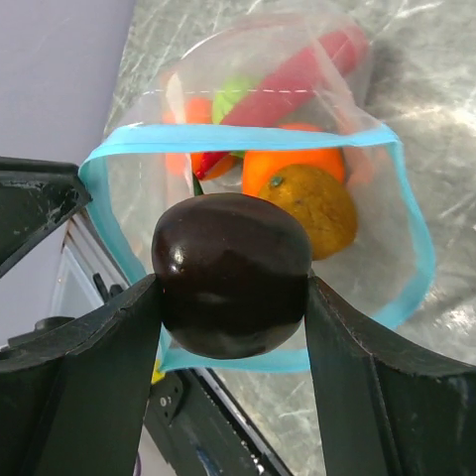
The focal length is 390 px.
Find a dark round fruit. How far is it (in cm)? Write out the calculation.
Location: (231, 255)
Opposite edges: (231, 193), (231, 358)
Size in the image = 358 − 193 = 165 px
Real size ≈ 5.9 cm
Distance from the camera = focal length × real size ÷ size in the image = 390 × 5.9 ÷ 165 = 13.9 cm
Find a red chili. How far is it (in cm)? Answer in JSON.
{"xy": [284, 89], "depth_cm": 26.8}
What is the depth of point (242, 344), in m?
0.134
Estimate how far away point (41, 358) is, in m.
0.071
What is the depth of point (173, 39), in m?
0.463
